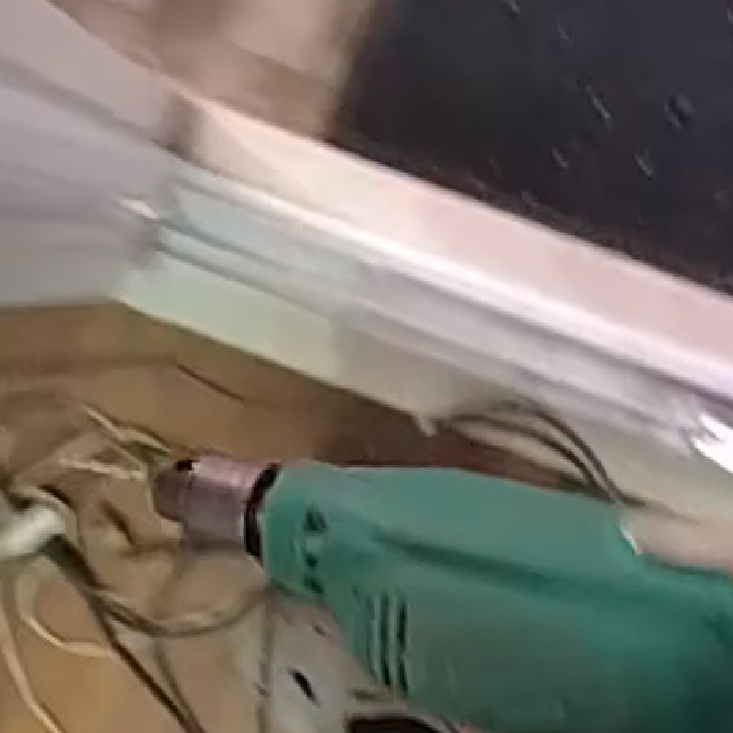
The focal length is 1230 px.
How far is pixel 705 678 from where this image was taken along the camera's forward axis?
31.2 cm

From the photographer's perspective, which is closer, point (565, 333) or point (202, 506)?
point (202, 506)

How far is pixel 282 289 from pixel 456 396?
0.17 metres

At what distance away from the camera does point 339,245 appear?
1057 millimetres

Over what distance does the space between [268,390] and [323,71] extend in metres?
0.29

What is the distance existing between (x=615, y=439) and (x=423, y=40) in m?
0.38

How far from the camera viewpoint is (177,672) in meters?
1.15

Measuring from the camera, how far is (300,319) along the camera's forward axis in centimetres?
102.8

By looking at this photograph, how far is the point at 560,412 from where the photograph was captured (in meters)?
1.05

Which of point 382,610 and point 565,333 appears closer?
point 382,610

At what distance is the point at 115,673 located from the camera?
1.15 m

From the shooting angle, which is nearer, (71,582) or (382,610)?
(382,610)

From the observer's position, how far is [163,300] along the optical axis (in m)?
1.03

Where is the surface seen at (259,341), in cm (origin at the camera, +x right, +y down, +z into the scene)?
(-9.0, -2.0, 102.8)

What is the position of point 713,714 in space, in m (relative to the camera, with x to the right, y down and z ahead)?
(0.089, 0.090, 0.317)

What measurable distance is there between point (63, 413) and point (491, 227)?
1.385 ft

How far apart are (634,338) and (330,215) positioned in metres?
0.28

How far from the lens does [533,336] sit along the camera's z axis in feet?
3.50

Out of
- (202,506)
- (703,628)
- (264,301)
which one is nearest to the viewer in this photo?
(703,628)

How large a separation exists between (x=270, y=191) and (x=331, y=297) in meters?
0.10

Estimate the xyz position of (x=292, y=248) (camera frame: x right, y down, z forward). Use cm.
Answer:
(-6.4, -10.0, 105.6)

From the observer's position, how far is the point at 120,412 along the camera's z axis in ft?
3.69

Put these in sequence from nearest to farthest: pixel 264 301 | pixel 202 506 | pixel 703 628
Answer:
pixel 703 628, pixel 202 506, pixel 264 301
